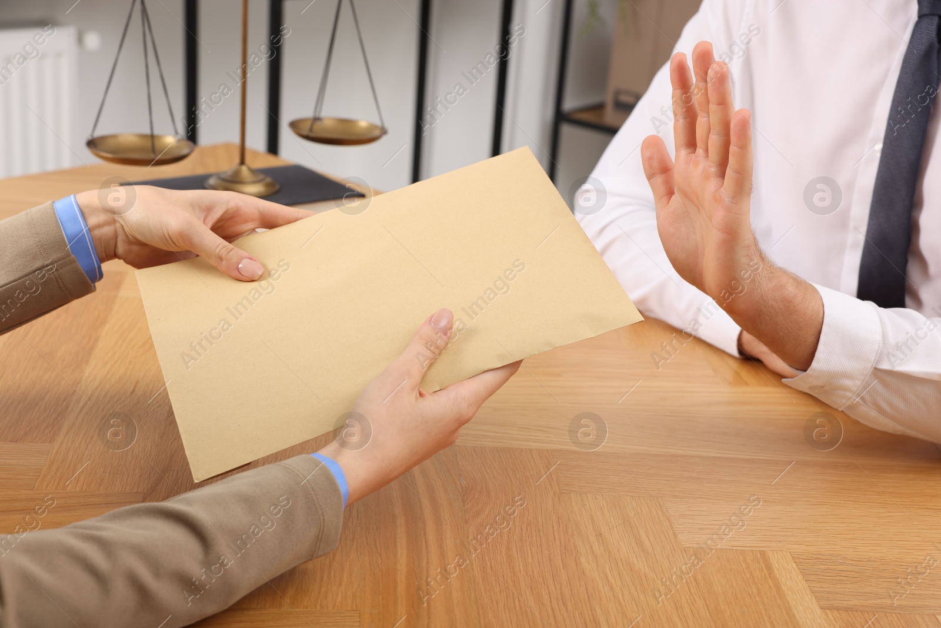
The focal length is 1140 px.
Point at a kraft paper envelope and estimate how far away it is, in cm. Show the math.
Location: (371, 307)
Edges: (164, 375), (581, 235)
Span in the image = sqrt((581 - 164)^2 + (375 - 235)^2) = 440 px
Actual span: about 31.0 cm
Depth = focal length * actual span / span in the image = 1140 * 31.0 / 440 = 80.3 cm
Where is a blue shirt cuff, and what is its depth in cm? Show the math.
Location: (78, 236)
Edges: (61, 199), (97, 282)
Span in the image = sqrt((97 - 61)^2 + (282 - 199)^2) = 90 px
Actual span: about 6.9 cm
Depth = focal length * actual span / span in the image = 1140 * 6.9 / 90 = 87.4 cm
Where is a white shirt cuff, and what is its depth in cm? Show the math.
Location: (843, 350)
Edges: (830, 405), (854, 298)
Span in the image = sqrt((854 - 830)^2 + (405 - 298)^2) = 110 px
Actual span: about 8.5 cm
Depth = focal length * actual span / span in the image = 1140 * 8.5 / 110 = 88.1 cm
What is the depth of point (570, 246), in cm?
82.6
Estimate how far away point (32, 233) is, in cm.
84.1
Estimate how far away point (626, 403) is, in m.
0.910
